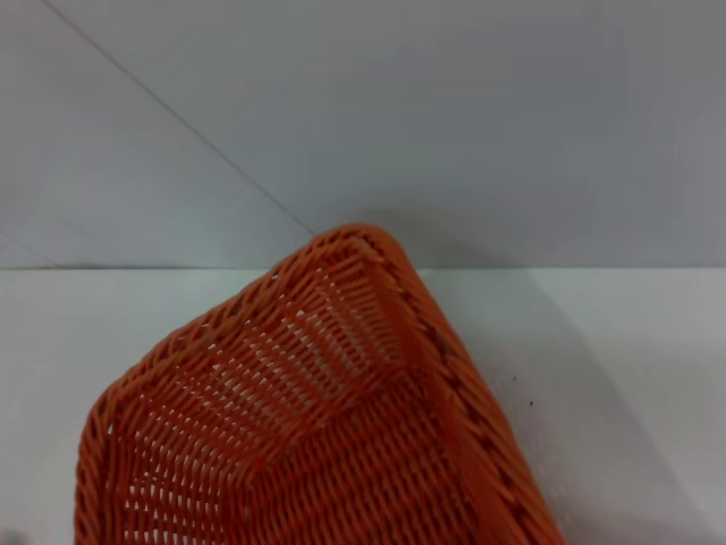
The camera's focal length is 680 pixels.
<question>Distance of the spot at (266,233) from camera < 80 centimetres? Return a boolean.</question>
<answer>True</answer>
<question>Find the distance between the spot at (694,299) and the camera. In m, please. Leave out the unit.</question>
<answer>0.353</answer>
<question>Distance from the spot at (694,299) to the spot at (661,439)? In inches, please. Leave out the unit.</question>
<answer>3.0</answer>
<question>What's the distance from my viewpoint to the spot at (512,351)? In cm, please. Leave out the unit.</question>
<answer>38.3</answer>
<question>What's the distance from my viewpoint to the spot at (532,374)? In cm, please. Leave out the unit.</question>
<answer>37.2</answer>
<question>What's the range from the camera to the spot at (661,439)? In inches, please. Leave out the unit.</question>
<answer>12.8</answer>
